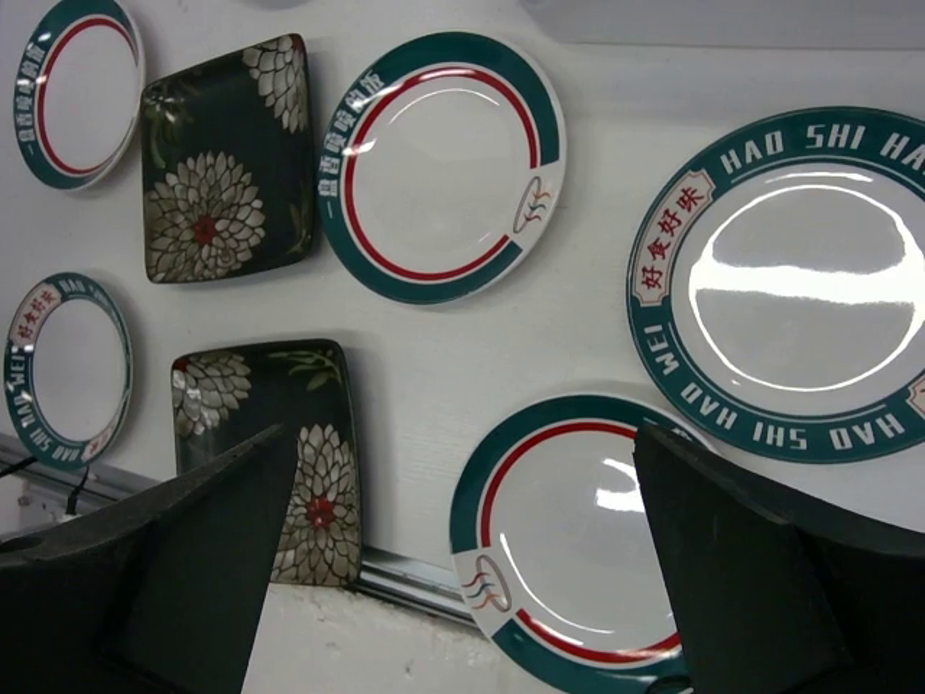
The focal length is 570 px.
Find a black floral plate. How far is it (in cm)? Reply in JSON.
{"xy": [226, 133], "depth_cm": 49.6}
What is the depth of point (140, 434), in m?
0.55
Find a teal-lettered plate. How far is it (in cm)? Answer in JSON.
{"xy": [551, 538], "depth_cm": 39.2}
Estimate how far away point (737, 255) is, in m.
0.35
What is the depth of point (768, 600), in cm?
8.3
